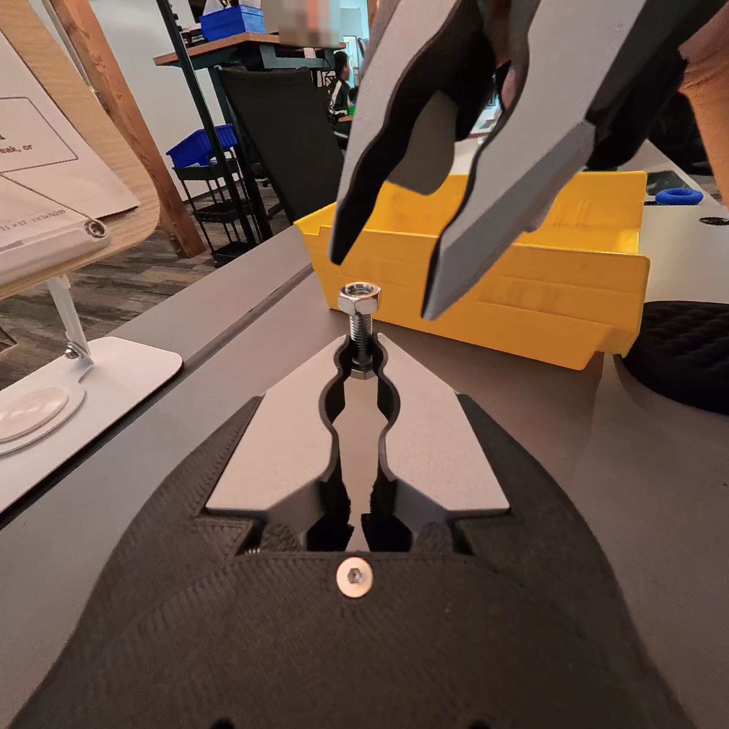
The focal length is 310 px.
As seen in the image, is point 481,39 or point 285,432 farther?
point 481,39

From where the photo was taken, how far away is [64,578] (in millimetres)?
176

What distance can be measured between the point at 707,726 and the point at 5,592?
1.102 ft

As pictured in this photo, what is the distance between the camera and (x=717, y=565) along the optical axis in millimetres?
147

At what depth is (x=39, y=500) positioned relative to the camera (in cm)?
21.6

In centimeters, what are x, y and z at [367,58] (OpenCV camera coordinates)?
(0.1, -11.3, 11.3)

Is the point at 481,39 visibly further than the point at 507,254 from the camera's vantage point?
No

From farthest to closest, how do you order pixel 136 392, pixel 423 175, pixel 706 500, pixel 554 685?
pixel 136 392 → pixel 706 500 → pixel 423 175 → pixel 554 685

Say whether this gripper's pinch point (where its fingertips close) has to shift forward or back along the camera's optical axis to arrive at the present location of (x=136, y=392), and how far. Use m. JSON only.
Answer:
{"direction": "forward", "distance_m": 0.136}

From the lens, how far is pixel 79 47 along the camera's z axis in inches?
73.44

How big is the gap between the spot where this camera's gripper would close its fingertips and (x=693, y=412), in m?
0.238

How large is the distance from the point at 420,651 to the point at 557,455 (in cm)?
19.6

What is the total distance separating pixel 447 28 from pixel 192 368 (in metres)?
0.318

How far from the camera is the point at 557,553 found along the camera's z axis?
5.7 centimetres

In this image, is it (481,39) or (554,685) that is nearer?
(554,685)

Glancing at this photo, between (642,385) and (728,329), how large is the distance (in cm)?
8.8

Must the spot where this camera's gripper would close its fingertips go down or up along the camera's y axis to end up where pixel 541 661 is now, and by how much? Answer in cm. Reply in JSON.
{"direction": "down", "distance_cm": 5.5}

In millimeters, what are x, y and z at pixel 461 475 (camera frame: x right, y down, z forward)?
(22, 26, 71)

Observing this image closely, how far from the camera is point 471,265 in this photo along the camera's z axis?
0.317ft

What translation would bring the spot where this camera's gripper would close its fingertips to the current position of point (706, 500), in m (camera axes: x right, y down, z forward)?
(0.189, 0.089, 0.016)

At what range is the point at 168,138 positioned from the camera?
13.285 ft

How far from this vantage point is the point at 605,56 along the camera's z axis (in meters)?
0.072

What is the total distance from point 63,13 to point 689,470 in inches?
128.83

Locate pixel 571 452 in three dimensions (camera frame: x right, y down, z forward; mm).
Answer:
(135, 57, 199)

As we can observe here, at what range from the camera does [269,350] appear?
1.056ft

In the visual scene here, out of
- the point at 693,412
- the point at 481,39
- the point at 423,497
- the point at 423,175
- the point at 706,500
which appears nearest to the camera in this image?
the point at 423,497

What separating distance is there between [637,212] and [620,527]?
320mm
